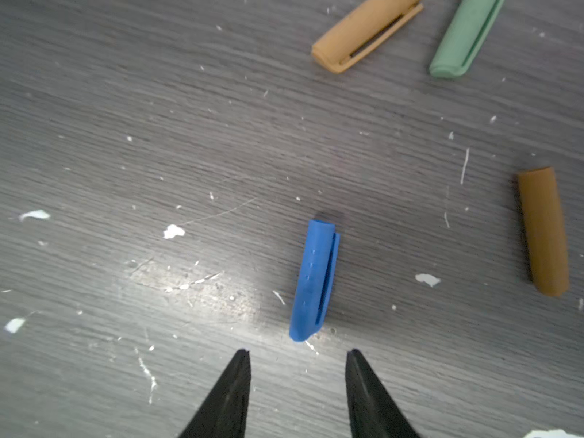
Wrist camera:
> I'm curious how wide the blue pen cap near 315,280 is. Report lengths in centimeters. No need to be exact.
about 2 centimeters
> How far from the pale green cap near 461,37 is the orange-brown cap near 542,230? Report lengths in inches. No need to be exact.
about 4 inches
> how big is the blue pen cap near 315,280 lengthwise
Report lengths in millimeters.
about 57 millimeters
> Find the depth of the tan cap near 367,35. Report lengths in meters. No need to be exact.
about 0.11 meters
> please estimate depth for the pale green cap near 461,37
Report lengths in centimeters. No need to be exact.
about 11 centimeters
